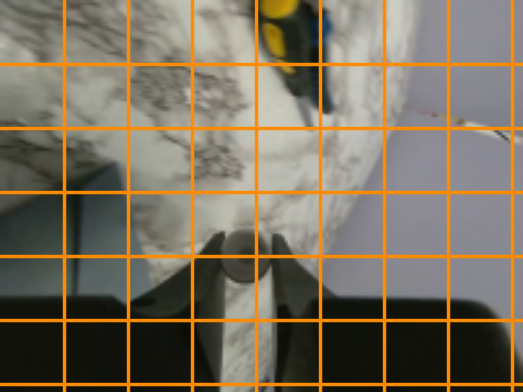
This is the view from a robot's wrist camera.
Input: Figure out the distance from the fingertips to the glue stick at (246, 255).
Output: approx. 28 mm
